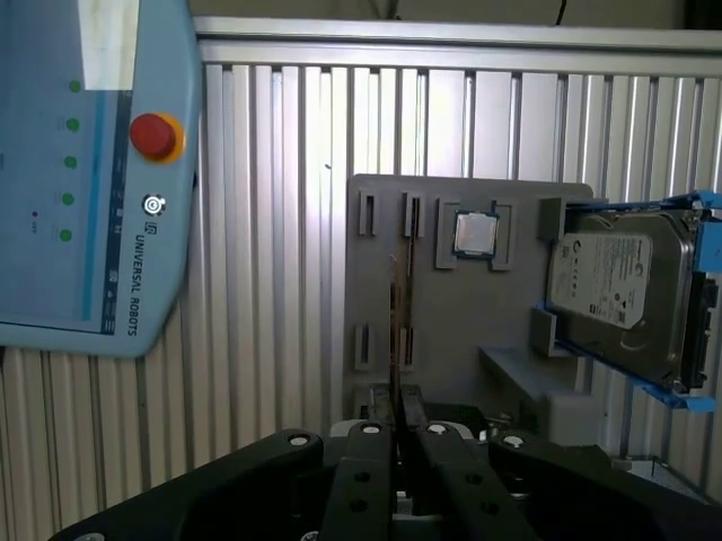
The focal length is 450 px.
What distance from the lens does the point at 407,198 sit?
34.4 cm

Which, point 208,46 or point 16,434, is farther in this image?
point 16,434

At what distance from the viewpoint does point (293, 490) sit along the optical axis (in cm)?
10.6

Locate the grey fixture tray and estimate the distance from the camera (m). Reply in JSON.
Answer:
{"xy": [474, 327], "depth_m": 0.381}

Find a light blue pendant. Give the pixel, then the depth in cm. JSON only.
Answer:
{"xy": [91, 169], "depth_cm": 33.3}

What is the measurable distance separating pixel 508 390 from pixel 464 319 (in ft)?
0.248

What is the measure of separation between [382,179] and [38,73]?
0.268 meters

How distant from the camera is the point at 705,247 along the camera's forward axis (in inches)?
8.84

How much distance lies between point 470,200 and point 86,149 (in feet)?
0.986

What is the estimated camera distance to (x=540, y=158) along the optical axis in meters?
0.374

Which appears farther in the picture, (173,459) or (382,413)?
(173,459)

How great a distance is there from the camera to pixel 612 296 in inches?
11.43

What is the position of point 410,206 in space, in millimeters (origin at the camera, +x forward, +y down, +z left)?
(345, -53, -37)

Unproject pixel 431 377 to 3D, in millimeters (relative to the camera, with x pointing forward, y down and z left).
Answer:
(385, 87, -60)

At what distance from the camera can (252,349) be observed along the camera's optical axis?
385mm

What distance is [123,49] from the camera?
324 mm

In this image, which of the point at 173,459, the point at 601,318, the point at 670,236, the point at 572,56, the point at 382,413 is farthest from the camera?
the point at 173,459

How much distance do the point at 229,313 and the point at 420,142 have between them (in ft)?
0.711

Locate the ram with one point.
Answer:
(395,317)

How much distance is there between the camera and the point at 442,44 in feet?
1.198
